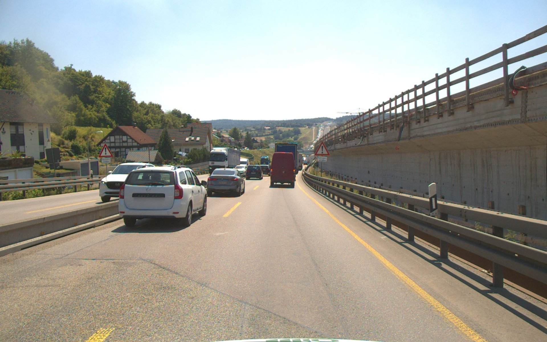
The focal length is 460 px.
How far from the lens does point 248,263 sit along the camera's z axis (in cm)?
758

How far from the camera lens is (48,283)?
6004 mm

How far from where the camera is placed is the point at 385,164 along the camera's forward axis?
31621 millimetres

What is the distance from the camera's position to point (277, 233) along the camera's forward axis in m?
10.7

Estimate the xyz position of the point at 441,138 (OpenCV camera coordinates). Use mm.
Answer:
(6784, -1166, 19115)

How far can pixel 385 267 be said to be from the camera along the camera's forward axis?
7.25 m

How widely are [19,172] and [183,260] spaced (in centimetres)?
5633

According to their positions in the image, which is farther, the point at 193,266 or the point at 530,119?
the point at 530,119

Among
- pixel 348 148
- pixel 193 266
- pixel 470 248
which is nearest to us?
pixel 470 248

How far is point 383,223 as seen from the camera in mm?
13132

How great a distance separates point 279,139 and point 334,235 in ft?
139

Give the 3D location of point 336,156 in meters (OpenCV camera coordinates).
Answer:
(7.74, -1.45, 60.94)

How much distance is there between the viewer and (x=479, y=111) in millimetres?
15113

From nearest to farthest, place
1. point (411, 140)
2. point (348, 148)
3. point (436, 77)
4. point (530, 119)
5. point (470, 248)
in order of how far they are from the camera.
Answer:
point (470, 248), point (530, 119), point (436, 77), point (411, 140), point (348, 148)

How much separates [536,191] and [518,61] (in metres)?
3.82

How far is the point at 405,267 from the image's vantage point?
7186 millimetres

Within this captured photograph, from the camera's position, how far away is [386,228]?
12.1 m

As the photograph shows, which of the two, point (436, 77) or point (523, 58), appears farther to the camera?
point (436, 77)

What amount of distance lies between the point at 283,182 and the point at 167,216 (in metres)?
26.6

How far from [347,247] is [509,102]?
733 cm

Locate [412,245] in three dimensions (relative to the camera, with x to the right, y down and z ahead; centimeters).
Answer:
(274, 150, 936)

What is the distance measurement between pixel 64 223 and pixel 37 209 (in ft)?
24.5

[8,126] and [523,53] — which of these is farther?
[8,126]
